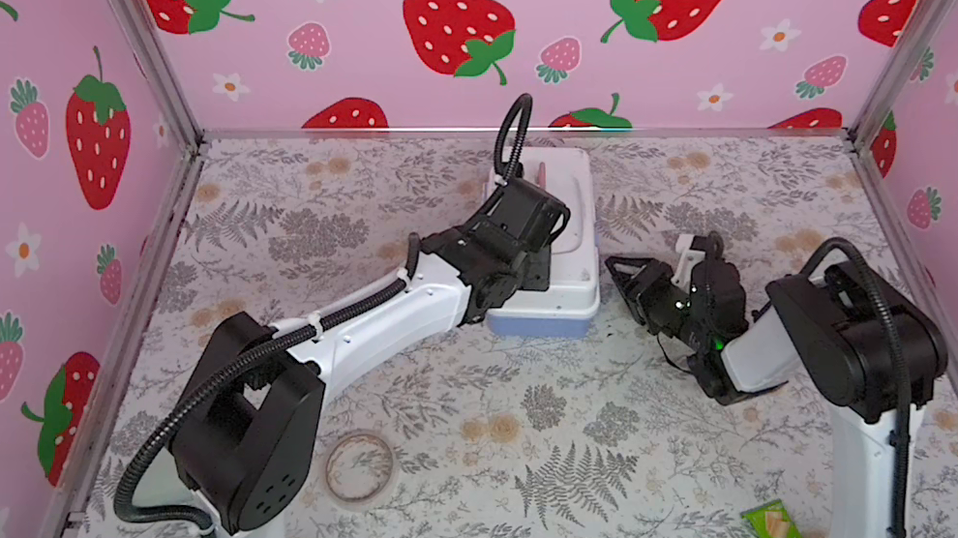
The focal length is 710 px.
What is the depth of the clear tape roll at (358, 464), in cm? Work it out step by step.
Endpoints: (358, 429), (358, 500)
Actual size ≈ 8.3 cm
Apparent size = 500 − 429 = 71 px
Depth = focal length × actual size / apparent size = 710 × 8.3 / 71 = 83.0 cm
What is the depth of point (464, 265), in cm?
63.3
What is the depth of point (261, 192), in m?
1.163
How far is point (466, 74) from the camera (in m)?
1.189
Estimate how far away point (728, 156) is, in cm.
121.3
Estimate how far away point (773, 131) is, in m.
1.289
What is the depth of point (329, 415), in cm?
92.2
